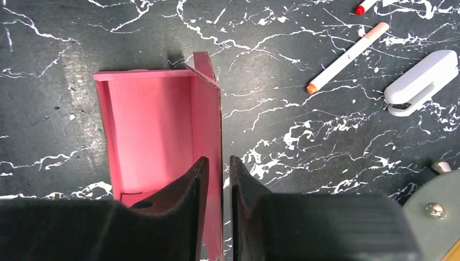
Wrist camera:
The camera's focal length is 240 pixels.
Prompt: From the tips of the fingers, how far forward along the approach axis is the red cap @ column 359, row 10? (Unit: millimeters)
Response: The red cap @ column 359, row 10: 184 mm.

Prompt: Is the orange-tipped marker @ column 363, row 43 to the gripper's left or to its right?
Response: My answer: right.

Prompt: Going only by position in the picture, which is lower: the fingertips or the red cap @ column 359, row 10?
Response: The fingertips are lower in the picture.

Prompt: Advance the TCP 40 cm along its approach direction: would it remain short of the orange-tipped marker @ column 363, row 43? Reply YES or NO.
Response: NO

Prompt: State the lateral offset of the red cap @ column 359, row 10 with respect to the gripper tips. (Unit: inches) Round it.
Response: It's 6 in to the right.

